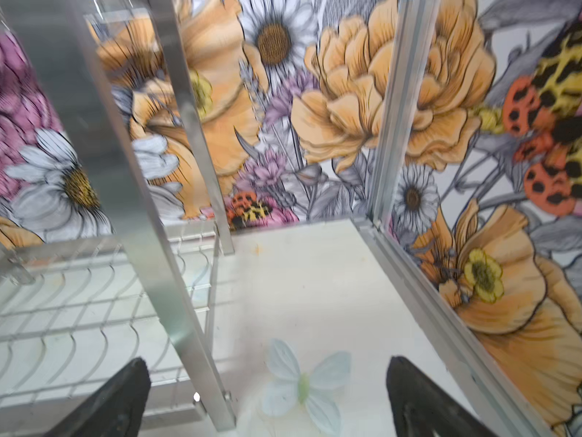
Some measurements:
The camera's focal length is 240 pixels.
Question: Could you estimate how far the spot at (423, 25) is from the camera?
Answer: The camera is 39 cm from the spot at (423, 25).

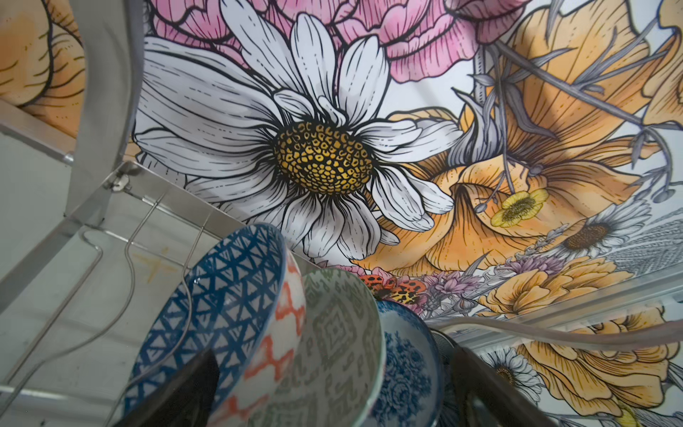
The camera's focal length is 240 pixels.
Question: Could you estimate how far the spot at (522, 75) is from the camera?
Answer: The camera is 20 cm from the spot at (522, 75).

